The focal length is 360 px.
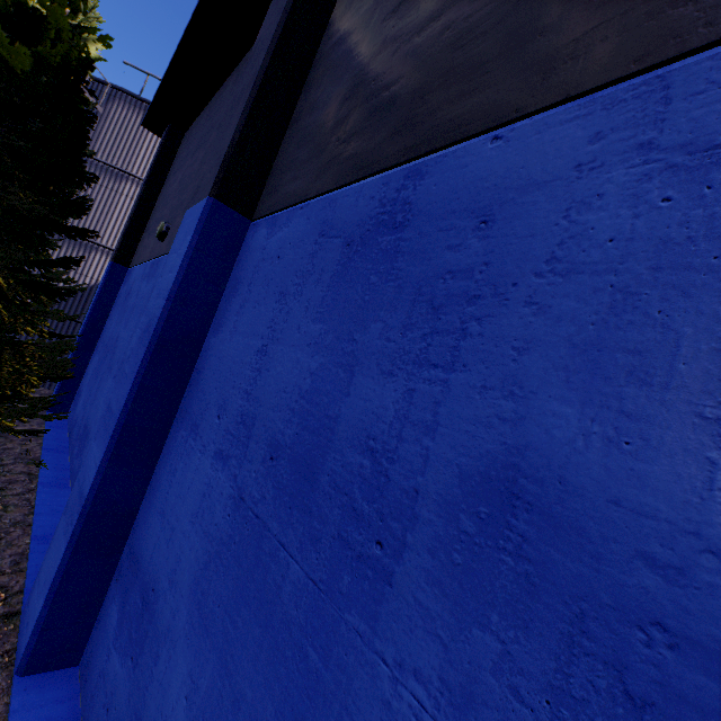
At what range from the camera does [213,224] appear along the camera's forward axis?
3914 millimetres

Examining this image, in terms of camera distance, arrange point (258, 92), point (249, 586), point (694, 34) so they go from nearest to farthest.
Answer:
1. point (694, 34)
2. point (249, 586)
3. point (258, 92)

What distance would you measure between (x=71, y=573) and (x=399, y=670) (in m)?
3.85

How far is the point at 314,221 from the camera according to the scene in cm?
298

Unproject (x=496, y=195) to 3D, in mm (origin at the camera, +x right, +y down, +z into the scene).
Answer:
(634, -771, 1685)

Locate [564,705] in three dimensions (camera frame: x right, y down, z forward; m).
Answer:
(0.55, 0.93, 0.97)

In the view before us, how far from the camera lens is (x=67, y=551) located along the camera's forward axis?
3.52 meters

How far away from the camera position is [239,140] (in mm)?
3959

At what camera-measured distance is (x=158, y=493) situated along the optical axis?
359cm

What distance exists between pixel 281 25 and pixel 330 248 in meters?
3.37

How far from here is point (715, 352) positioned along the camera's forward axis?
971mm

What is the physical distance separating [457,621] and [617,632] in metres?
0.48

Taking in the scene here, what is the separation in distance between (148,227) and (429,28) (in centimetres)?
1162

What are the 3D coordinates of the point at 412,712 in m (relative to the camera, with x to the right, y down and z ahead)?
(0.18, 1.21, 1.24)

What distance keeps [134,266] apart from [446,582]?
1254 centimetres

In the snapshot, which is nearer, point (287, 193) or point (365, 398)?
point (365, 398)

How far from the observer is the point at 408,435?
63.7 inches

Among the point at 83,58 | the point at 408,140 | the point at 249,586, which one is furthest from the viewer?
the point at 83,58

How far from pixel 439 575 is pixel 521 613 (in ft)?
0.97

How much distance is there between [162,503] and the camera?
3.44 meters

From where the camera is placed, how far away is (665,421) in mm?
1001

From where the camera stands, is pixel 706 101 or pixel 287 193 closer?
pixel 706 101

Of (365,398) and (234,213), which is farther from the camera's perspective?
(234,213)
